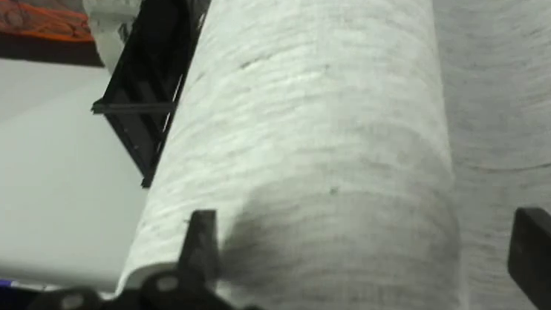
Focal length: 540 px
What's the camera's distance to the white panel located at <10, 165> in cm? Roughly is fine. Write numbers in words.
one hundred seventy-one centimetres

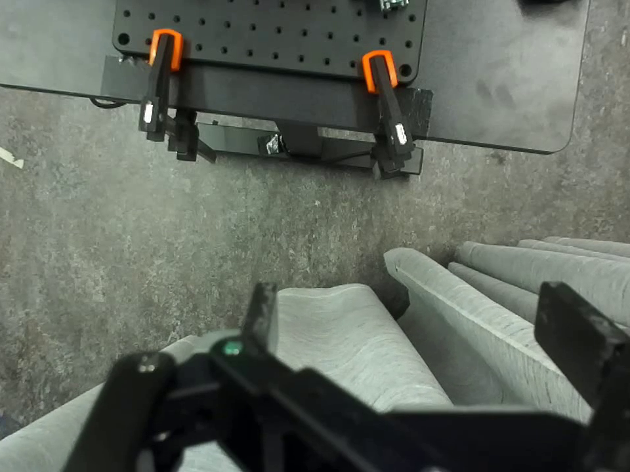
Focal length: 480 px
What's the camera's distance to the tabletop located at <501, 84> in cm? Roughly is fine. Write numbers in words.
forty-nine centimetres

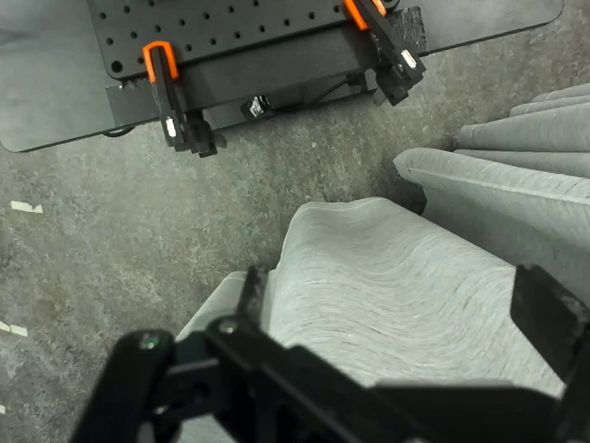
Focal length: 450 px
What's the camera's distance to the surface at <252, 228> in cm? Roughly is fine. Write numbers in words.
one hundred forty-two centimetres

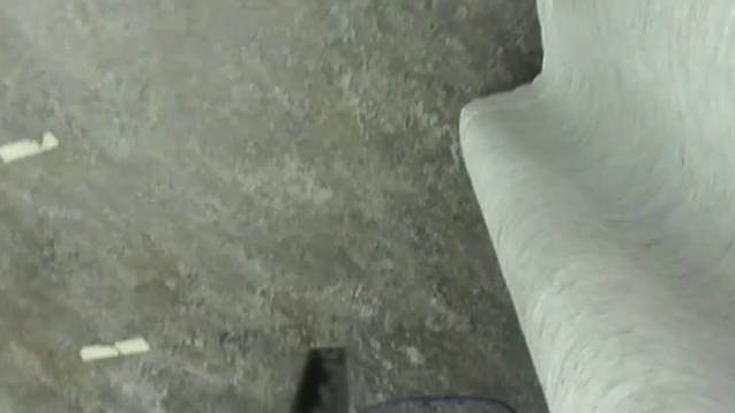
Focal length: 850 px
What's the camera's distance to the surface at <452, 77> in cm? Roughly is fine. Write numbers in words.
one hundred forty-two centimetres

